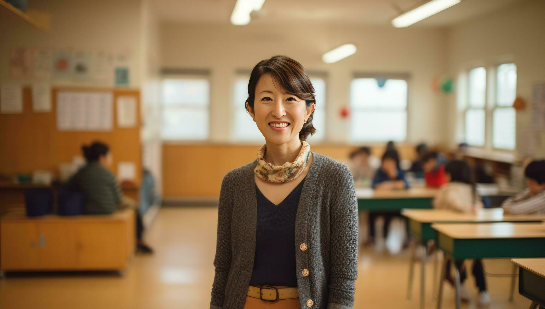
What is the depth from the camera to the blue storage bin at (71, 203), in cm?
455.5
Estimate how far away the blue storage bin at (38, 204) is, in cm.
448.8
